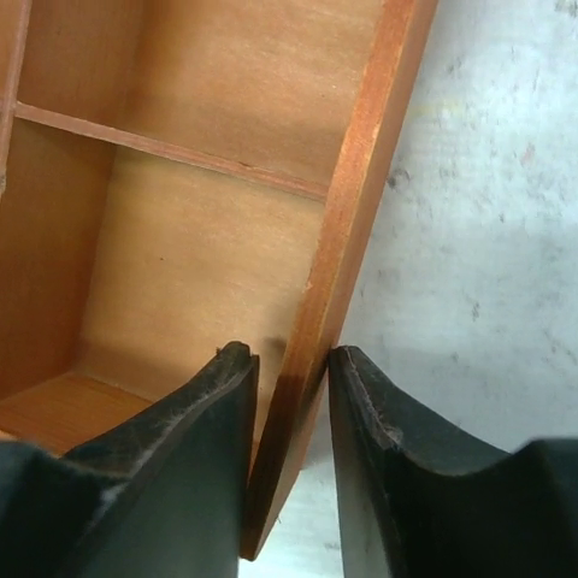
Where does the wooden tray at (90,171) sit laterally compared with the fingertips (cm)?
Left by 6.2 centimeters
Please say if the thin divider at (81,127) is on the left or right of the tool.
Left
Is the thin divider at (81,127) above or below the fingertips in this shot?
Above
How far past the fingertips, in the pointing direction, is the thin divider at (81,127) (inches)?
1.5 inches
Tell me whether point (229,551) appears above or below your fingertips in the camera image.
Below
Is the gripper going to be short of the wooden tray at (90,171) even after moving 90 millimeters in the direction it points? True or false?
False
